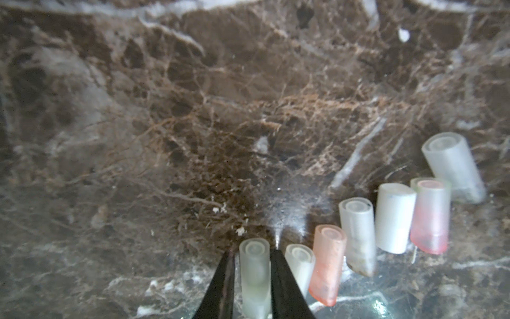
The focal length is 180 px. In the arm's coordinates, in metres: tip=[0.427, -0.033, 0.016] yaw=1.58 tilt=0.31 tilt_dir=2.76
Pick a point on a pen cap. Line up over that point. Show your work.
Pen cap: pixel (255, 278)
Spot straight below the gripper: (252, 260)
Offset right in the image ≈ 0.000 m
Offset up in the image ≈ -0.004 m
Image right, in the arm's axes = (cos(yaw), sin(yaw)) = (cos(1.58), sin(1.58)) = (-0.009, 1.000)
Image up, in the arm's axes = (-sin(yaw), cos(yaw)) = (-1.000, -0.009)
Move = offset right × image right + offset up × image up = 0.000 × (-0.009, 1.000) + (-0.004) × (-1.000, -0.009) = (0.004, 0.000) m
Goal = tip + move = (0.427, -0.033) + (0.004, 0.000) = (0.431, -0.033) m
Length of the move = √(0.004² + 0.000²) = 0.004 m
Lined up to begin with (within 0.02 m)? 0.004 < 0.02, so yes
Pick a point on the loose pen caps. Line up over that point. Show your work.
Loose pen caps: pixel (395, 221)
Spot straight below the gripper: (252, 260)
Offset right in the image ≈ 0.071 m
Offset up in the image ≈ 0.021 m
Image right, in the arm's axes = (cos(yaw), sin(yaw)) = (cos(1.58), sin(1.58)) = (-0.009, 1.000)
Image up, in the arm's axes = (-sin(yaw), cos(yaw)) = (-1.000, -0.009)
Move = offset right × image right + offset up × image up = 0.071 × (-0.009, 1.000) + 0.021 × (-1.000, -0.009) = (-0.022, 0.071) m
Goal = tip + move = (0.427, -0.033) + (-0.022, 0.071) = (0.405, 0.038) m
Length of the move = √((-0.022)² + 0.071²) = 0.074 m
Lined up to begin with (within 0.02 m)? 0.074 ≥ 0.02, so no
